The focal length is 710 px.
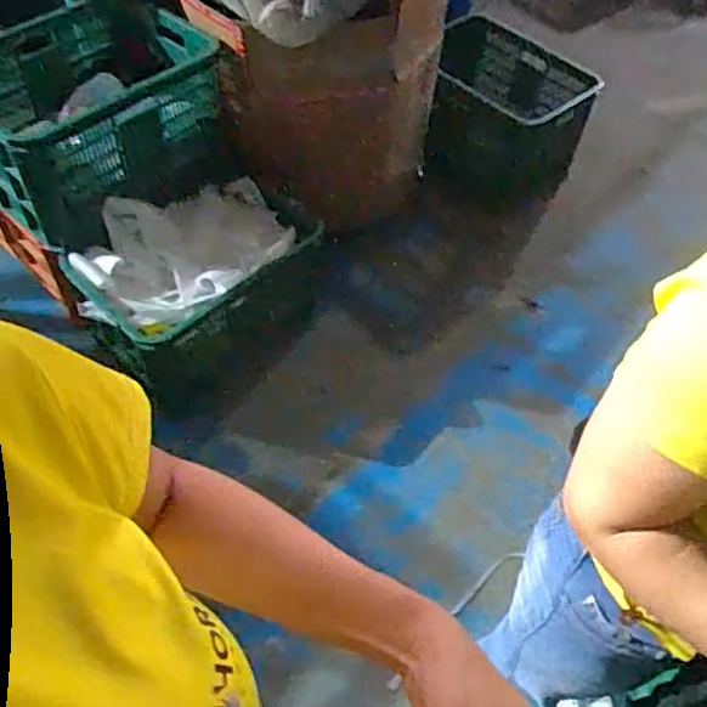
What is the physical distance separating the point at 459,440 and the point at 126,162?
0.90 metres

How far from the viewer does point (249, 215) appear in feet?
5.02

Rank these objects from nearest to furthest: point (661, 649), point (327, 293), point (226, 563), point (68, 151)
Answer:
point (226, 563), point (661, 649), point (68, 151), point (327, 293)

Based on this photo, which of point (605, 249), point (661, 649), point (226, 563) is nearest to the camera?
point (226, 563)

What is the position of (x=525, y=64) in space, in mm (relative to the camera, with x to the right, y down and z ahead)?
(461, -774, 1913)

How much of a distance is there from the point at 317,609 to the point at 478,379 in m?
1.29

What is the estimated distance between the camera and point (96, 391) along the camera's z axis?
36.2 centimetres

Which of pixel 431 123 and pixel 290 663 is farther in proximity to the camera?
pixel 431 123

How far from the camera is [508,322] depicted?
1762mm

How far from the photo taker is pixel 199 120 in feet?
4.68

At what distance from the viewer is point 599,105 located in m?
2.15

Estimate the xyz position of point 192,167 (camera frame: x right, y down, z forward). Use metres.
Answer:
(-0.329, -0.382, 1.459)

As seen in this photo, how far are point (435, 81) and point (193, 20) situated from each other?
60.0cm

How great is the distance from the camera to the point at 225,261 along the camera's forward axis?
1.45 meters

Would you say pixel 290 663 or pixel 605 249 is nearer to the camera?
pixel 290 663

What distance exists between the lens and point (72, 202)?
4.350ft

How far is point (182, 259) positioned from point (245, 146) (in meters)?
0.28

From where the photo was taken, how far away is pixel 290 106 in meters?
1.48

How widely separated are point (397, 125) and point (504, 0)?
3.210ft

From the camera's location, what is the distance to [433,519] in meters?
1.49

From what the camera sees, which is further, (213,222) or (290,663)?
(213,222)

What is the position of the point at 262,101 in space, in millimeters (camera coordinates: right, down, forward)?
(-185, -516, 1458)

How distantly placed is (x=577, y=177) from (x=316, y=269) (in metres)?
0.99
